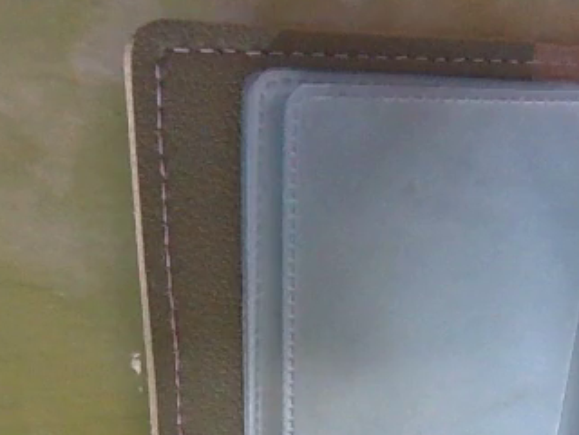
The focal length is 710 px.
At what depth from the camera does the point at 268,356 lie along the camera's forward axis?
4.04 inches

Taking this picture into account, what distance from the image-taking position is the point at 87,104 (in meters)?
0.096

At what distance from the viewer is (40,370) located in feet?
0.338

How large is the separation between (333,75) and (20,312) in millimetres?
52

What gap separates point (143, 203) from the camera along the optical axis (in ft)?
0.311

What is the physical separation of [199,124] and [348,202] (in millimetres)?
22

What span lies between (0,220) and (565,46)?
87mm

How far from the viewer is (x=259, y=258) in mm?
98

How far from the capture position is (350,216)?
0.100 meters

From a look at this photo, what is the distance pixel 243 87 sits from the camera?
9.5cm

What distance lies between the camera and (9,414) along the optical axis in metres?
0.103

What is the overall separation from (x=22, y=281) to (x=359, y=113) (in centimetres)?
5.0

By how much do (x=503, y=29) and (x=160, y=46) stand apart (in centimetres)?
5.2

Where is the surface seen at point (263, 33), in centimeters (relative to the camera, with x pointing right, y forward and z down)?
(-0.3, 9.8, -2.4)

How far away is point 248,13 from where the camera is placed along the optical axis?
9.8cm

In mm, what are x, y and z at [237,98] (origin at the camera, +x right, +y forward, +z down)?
(-6, 96, -15)

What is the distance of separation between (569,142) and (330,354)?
0.049 m

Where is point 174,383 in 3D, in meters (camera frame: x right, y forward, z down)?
(-0.016, 0.102, 0.023)
